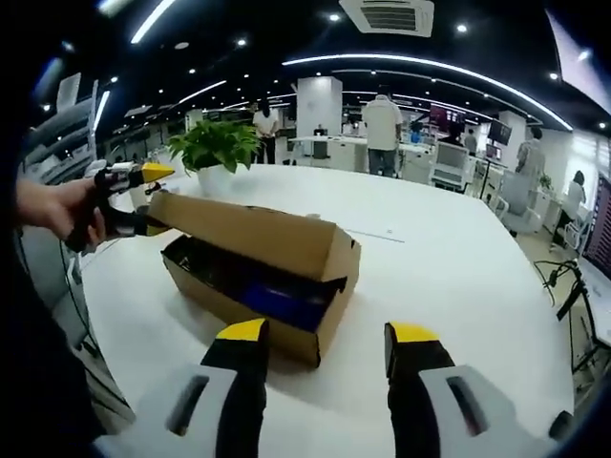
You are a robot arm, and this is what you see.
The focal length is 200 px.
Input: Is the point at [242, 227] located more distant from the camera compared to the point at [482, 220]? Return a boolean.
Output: False
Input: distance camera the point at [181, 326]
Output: 23.4 cm.
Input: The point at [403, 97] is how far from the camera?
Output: 470.9 cm.
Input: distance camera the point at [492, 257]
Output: 39.6 cm.
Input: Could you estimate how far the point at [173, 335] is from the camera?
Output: 21.6 cm.
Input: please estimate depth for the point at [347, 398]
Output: 17.1 cm.
